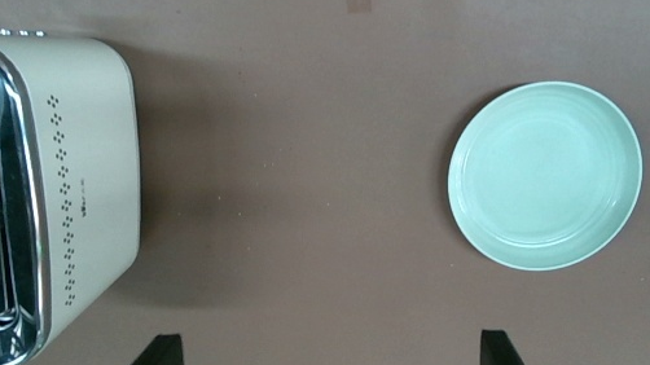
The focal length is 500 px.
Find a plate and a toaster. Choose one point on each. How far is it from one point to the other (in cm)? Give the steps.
Plate: at (545, 168), depth ≈ 52.1 cm
Toaster: at (44, 180), depth ≈ 35.2 cm
Gap in the image plane ≈ 41.4 cm
Depth gap = 52.1 - 35.2 = 16.9 cm
Distance = sqrt(gap in the image plane^2 + depth gap^2) = sqrt(41.4^2 + 16.9^2) = 44.7 cm
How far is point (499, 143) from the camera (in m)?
0.513
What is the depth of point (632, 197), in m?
0.516
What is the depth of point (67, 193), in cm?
37.9
